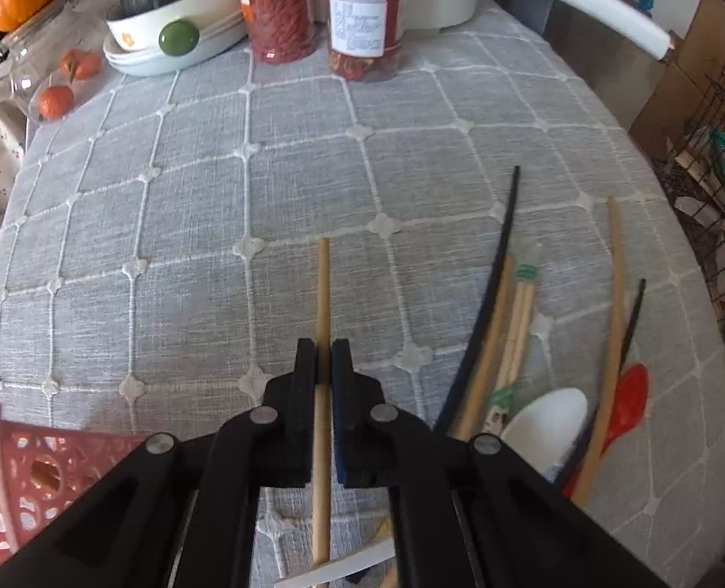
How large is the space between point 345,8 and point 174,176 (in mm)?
159

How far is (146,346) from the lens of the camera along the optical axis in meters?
0.147

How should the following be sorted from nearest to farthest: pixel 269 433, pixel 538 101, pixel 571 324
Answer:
pixel 269 433, pixel 571 324, pixel 538 101

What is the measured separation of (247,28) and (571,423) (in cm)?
34.3

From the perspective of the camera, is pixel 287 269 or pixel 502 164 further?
pixel 502 164

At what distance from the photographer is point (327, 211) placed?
17.6cm

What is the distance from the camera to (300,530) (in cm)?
12.2

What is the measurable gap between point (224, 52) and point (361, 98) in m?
0.152

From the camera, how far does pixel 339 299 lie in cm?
16.0

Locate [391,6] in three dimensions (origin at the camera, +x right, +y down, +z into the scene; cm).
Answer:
(2.6, -18.2, 15.4)

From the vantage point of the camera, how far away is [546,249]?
0.173 m

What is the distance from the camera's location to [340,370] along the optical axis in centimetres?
9.6

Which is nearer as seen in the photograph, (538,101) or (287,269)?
(287,269)

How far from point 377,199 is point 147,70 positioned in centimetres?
24.3

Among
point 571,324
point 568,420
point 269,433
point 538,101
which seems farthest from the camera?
point 538,101

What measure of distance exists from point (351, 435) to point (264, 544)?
0.104m

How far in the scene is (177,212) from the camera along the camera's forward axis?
17.2 centimetres

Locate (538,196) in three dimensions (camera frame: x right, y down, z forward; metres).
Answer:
(0.114, -0.058, 0.185)

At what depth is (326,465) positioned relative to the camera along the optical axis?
10.7cm

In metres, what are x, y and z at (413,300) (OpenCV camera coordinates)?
(0.025, 0.003, 0.162)

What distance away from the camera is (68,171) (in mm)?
182

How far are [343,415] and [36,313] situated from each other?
0.223m
